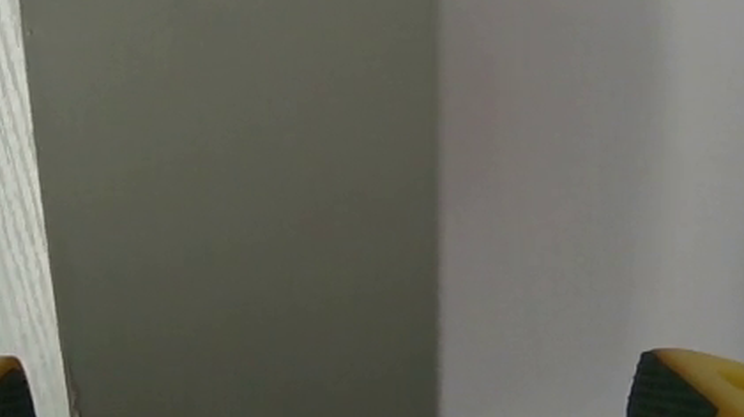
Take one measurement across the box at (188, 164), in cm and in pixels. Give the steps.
Real size ~ 4.0 cm
Opposite edges: (39, 172), (436, 153)
Size in pixels = sqrt((436 - 39)**2 + (172 - 153)**2) = 397 px
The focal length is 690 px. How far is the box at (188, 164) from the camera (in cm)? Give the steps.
Depth = focal length * real size / size in pixels = 690 * 4.0 / 397 = 7.0 cm
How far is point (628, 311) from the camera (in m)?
0.185
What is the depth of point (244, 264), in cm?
7.2
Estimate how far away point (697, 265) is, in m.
0.182
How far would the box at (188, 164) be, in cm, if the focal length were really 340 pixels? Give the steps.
Depth = focal length * real size / size in pixels = 340 * 4.0 / 397 = 3.4 cm
